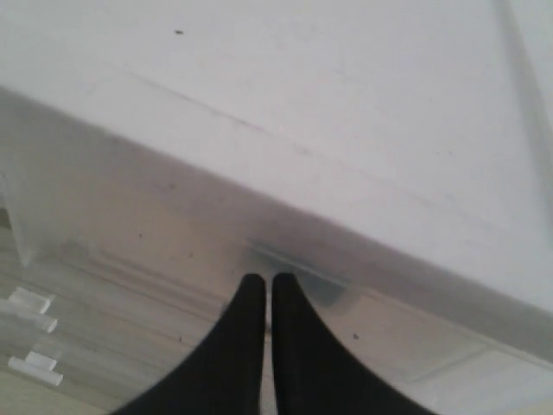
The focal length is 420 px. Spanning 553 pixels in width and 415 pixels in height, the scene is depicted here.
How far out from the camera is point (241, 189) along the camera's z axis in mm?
92

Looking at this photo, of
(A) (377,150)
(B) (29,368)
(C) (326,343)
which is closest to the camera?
(C) (326,343)

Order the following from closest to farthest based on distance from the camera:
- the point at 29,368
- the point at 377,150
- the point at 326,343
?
1. the point at 326,343
2. the point at 377,150
3. the point at 29,368

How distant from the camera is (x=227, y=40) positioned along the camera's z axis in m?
0.13

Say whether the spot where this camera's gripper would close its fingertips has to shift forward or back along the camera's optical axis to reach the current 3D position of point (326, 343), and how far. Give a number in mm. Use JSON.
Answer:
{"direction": "back", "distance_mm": 39}

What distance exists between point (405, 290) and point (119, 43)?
100 millimetres

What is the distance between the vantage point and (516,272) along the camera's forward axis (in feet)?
0.33

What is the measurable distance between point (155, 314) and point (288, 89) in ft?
0.34

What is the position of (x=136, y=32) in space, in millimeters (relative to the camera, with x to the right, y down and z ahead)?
(-40, -45, 123)

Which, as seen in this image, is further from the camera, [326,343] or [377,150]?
[377,150]

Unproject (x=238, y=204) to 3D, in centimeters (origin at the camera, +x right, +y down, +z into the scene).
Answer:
(-0.8, 0.3, 9.5)

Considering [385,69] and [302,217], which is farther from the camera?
[385,69]

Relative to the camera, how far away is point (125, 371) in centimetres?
21.6

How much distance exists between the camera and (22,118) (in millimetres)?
93

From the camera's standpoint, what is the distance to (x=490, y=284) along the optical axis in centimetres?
9.5

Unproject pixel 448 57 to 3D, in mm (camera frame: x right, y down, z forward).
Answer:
(64, -49, 159)

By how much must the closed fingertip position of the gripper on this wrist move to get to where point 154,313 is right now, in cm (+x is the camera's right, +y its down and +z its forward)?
(-4.7, 1.7, 4.8)

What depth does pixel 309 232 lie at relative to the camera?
96 millimetres

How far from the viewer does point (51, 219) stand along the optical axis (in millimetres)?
140

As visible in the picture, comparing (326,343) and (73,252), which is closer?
(326,343)

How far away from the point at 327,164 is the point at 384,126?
0.04m

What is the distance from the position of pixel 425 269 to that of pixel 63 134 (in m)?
0.09

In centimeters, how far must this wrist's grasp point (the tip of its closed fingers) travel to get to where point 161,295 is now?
5.7

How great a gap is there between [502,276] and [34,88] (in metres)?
0.11

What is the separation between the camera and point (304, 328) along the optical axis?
0.09 metres

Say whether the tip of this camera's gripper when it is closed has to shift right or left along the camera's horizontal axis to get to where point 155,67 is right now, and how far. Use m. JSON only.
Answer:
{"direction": "left", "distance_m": 0.033}

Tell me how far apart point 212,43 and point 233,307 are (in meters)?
0.08
